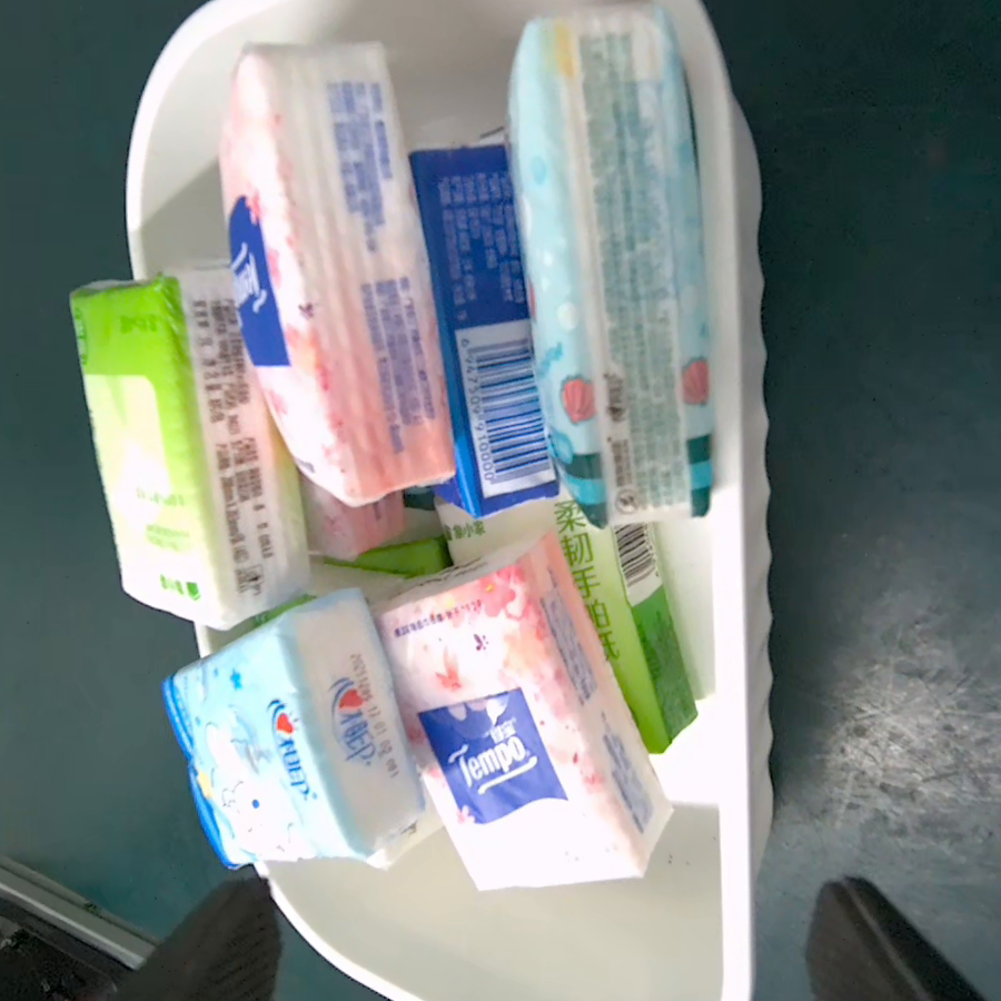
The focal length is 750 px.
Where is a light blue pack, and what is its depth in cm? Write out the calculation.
Location: (603, 125)
Opposite edges: (526, 275), (703, 255)
Apparent size = sqrt((703 - 526)^2 + (275 - 255)^2) = 178 px
Real size: about 2.9 cm
Distance = focal length * real size / apparent size = 750 * 2.9 / 178 = 12.2 cm
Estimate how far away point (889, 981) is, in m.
0.076
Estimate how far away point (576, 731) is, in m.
0.173
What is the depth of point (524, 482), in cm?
17.6
